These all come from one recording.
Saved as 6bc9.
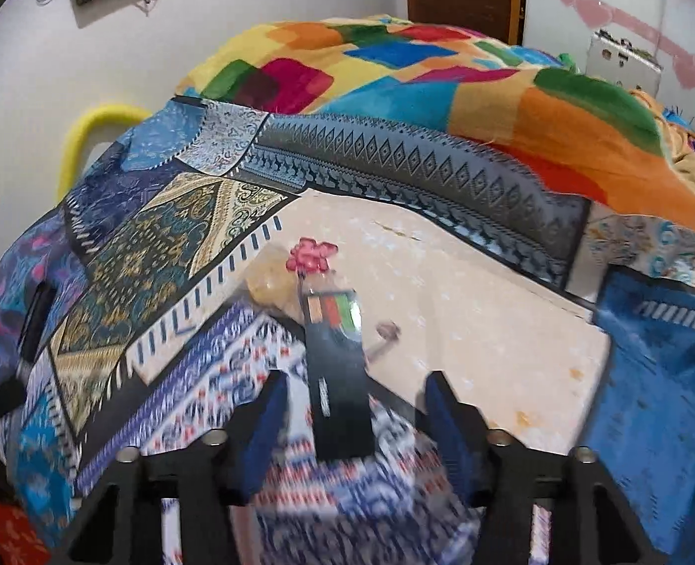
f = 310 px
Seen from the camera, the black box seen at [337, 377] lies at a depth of 131 mm.
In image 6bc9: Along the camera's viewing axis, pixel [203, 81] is 428 mm out.
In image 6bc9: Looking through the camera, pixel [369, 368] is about 134 mm away.
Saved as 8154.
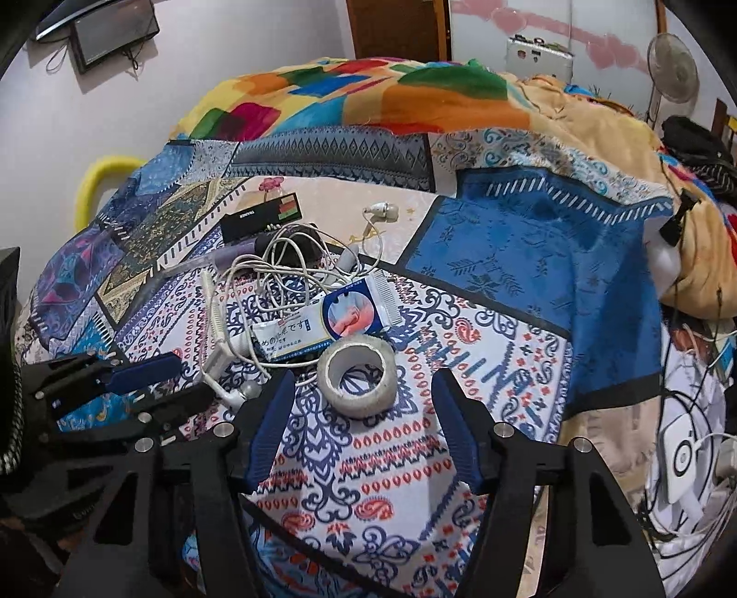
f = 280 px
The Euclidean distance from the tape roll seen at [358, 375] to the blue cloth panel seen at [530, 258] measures 146 mm.
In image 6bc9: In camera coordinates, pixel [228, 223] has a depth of 208 mm.
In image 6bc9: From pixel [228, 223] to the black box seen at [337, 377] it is 141 mm.
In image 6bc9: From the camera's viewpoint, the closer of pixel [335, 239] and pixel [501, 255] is pixel [335, 239].
